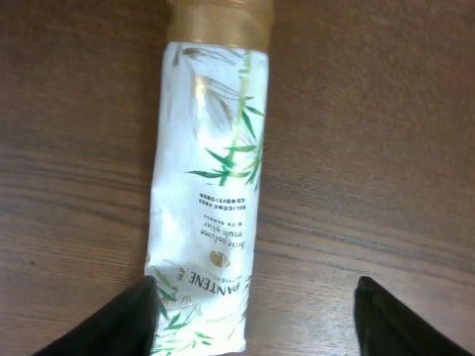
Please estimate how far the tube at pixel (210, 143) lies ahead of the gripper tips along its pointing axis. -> approx. 6.4 cm
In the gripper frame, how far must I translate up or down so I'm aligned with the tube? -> 2.5 cm up
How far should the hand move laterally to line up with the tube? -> 1.9 cm left
